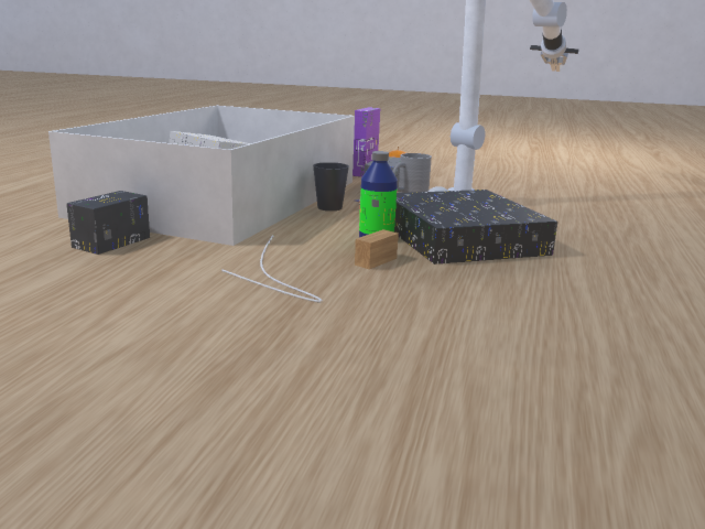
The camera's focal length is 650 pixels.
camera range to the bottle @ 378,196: 116.2 centimeters
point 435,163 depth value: 197.0 centimeters
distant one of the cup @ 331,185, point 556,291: The cup @ 331,185
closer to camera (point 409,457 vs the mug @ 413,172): Point 409,457
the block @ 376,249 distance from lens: 105.4 centimeters
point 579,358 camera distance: 78.3 centimeters
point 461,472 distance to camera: 56.8 centimeters
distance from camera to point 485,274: 104.9 centimeters
